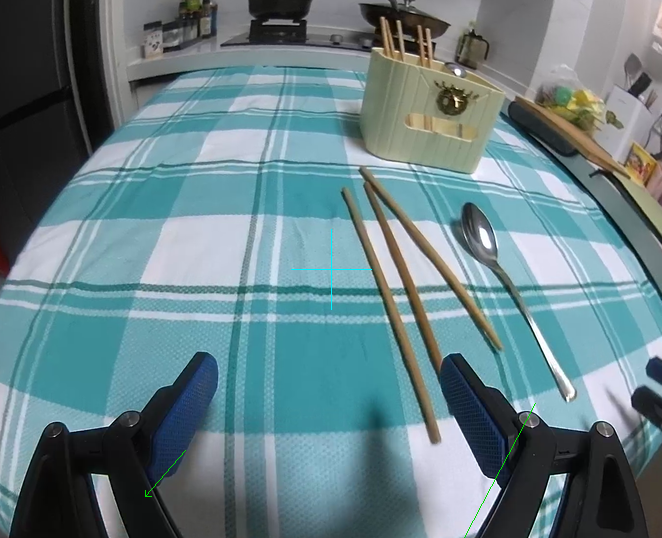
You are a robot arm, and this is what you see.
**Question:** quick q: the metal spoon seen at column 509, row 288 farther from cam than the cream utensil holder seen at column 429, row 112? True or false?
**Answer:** False.

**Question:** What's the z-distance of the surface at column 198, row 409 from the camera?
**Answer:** 9.1 centimeters.

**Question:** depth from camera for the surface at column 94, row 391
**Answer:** 12.9 centimeters.

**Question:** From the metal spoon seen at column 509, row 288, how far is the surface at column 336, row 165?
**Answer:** 21.6 centimeters.

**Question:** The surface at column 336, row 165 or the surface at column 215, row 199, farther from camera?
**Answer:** The surface at column 336, row 165.

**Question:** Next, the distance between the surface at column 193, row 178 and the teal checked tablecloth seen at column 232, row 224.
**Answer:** 9.1 centimeters.

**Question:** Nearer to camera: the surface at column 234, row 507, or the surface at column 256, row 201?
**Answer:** The surface at column 234, row 507.

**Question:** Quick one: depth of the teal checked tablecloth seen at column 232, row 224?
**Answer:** 23.6 centimeters.

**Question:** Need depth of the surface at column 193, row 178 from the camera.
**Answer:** 27.6 centimeters.

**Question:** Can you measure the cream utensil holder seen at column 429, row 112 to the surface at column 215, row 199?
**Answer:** 24.7 centimeters.

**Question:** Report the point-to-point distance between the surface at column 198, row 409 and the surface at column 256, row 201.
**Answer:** 20.3 centimeters.

